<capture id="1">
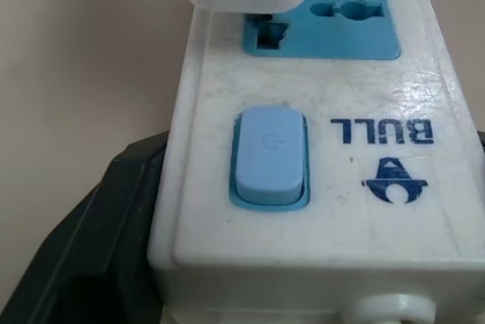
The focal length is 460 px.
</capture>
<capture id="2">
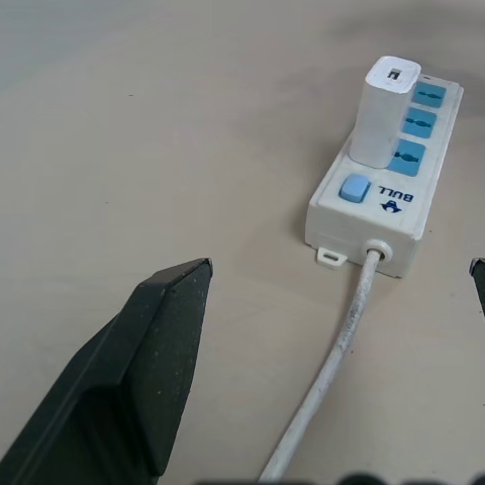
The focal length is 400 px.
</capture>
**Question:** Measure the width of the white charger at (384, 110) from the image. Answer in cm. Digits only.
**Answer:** 2.2

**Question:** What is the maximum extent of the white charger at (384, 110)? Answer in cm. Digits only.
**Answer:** 5.3

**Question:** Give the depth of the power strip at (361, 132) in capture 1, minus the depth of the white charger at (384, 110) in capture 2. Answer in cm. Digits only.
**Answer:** -9.9

